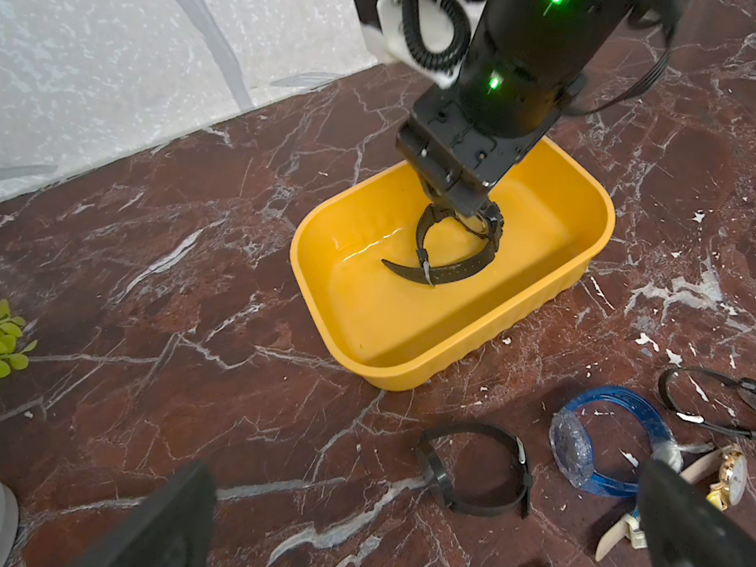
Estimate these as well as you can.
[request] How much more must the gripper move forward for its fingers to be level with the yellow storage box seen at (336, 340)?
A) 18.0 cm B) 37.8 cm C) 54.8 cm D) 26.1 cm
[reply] A
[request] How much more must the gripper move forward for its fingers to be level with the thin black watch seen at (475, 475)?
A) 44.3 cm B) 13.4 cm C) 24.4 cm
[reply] B
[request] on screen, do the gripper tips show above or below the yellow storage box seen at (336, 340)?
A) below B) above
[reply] A
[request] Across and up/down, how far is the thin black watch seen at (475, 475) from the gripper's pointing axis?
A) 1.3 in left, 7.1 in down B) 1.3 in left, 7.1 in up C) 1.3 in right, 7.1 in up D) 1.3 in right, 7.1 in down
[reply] D
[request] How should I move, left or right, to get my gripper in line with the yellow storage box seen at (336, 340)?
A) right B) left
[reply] B
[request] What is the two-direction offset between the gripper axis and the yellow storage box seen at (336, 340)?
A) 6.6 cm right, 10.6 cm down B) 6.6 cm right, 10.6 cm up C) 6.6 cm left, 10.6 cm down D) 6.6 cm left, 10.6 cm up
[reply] C
